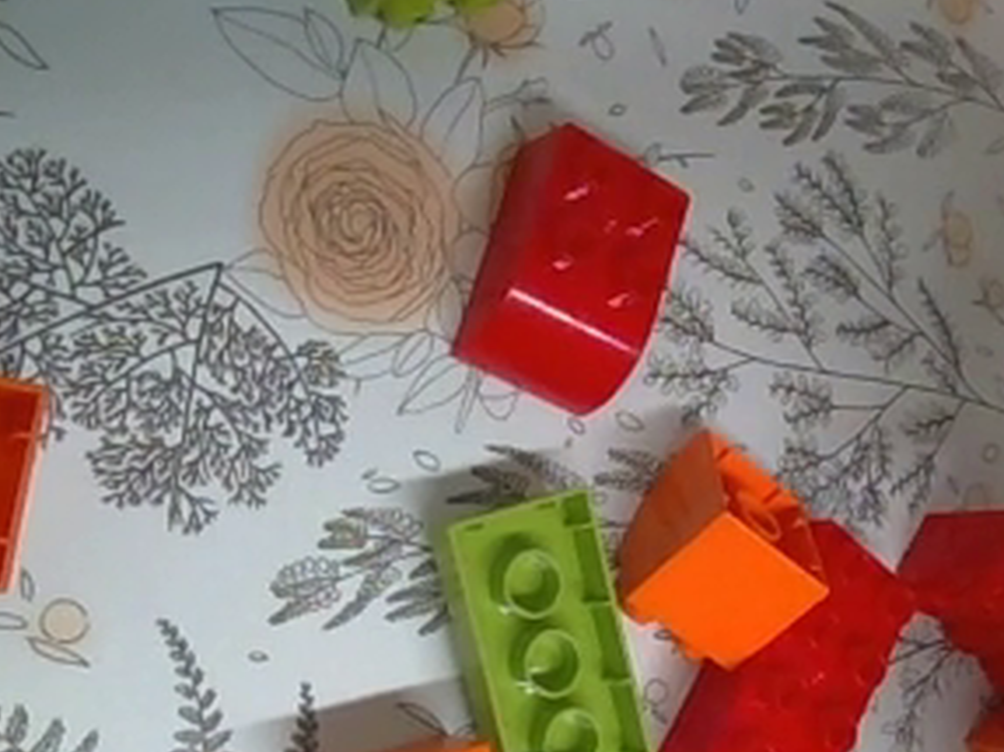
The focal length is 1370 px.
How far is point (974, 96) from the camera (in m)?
0.354
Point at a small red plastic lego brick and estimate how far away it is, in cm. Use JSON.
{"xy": [578, 264], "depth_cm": 26.1}
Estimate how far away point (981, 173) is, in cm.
35.4
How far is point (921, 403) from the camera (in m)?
0.340
